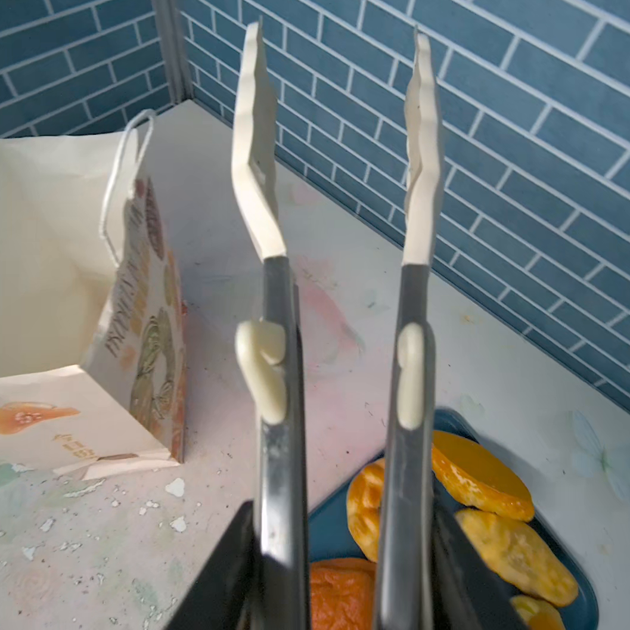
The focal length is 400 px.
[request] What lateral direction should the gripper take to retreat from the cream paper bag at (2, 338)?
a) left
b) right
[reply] b
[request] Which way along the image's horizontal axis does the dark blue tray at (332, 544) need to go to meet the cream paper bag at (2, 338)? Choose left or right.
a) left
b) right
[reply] a
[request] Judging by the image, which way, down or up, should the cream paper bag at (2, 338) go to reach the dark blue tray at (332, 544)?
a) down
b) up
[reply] a
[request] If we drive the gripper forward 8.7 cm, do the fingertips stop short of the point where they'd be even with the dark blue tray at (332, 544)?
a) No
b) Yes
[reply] b
